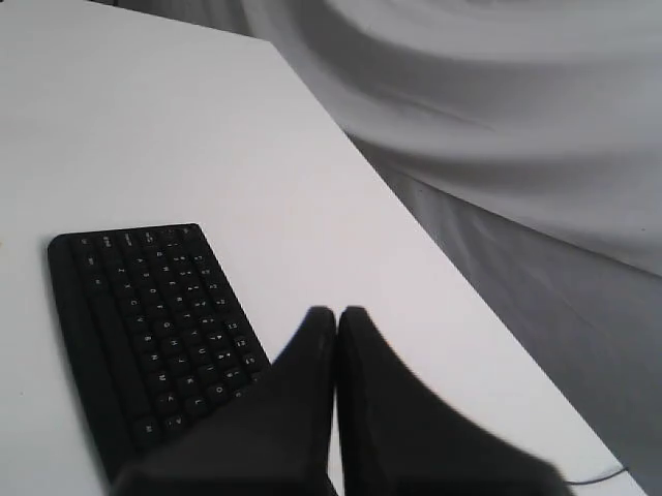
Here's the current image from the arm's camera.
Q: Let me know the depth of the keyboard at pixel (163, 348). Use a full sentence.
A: The depth at the keyboard is 41.9 centimetres.
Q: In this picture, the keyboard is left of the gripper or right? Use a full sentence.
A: The keyboard is positioned to the gripper's left.
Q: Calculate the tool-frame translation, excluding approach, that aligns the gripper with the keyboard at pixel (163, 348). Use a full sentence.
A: The gripper should go 13.4 centimetres to the left and 16.6 centimetres down.
